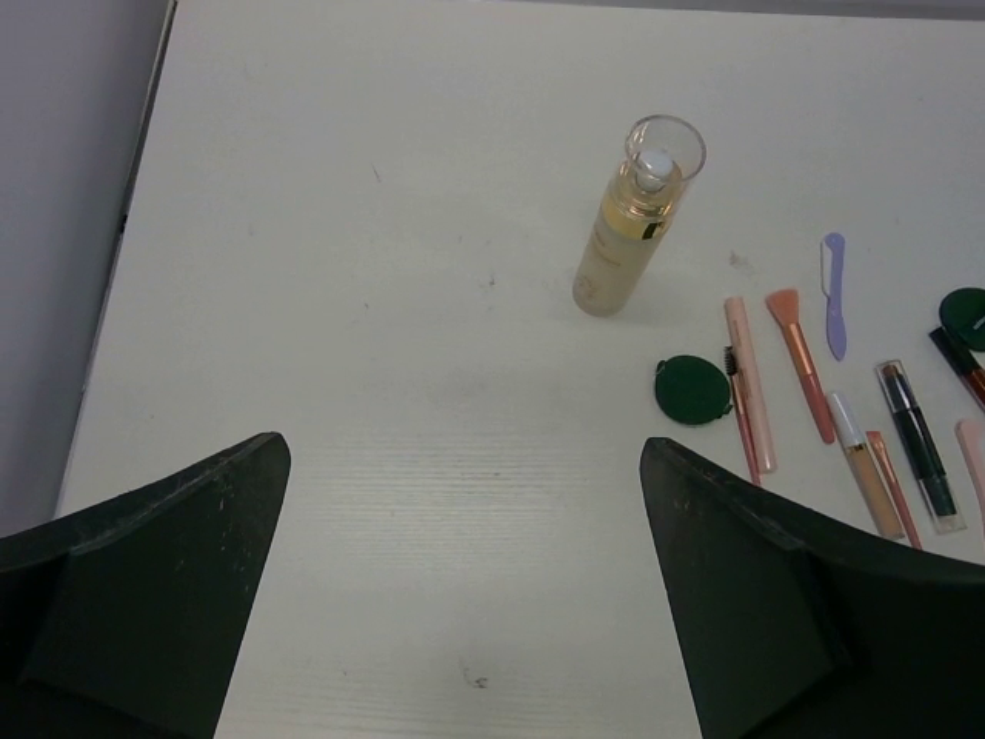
The beige bottle @ [665, 147] is roughly 39 mm across.
The beige bottle @ [665, 147] sits 302 mm from the camera.
